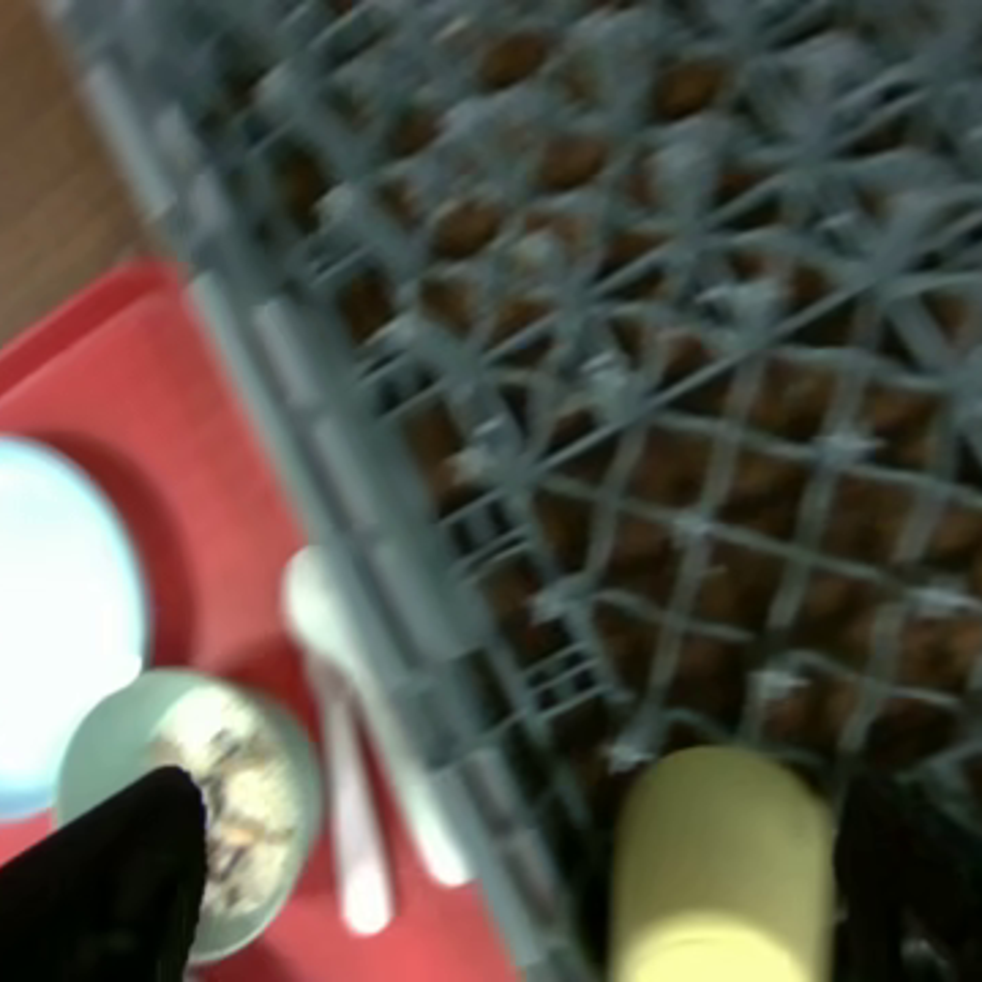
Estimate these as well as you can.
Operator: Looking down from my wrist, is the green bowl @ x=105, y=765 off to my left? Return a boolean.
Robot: True
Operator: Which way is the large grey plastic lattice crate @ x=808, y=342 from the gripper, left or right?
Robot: right
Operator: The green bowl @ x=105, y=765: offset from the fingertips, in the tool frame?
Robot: Left 7.4 inches, down 8.2 inches and forward 9.4 inches
